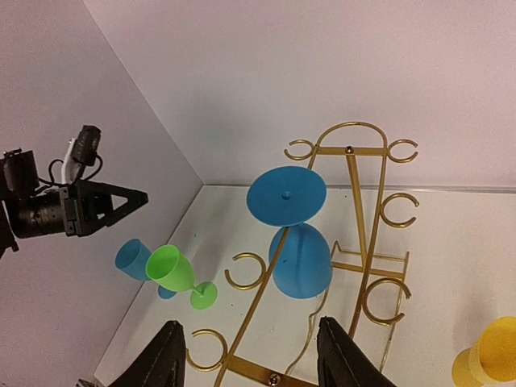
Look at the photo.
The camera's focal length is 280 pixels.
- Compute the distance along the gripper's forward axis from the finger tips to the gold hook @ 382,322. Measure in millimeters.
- The gold hook @ 382,322: 211 mm.
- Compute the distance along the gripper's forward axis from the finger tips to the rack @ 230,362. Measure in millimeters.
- The rack @ 230,362: 43 mm.
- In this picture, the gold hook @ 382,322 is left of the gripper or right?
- I'd say right.
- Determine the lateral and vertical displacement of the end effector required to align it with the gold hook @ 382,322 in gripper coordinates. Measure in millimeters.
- Move 232 mm right and 300 mm down.
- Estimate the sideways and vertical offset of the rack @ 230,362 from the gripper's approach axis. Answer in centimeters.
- Move 1.5 cm left and 10.0 cm down.
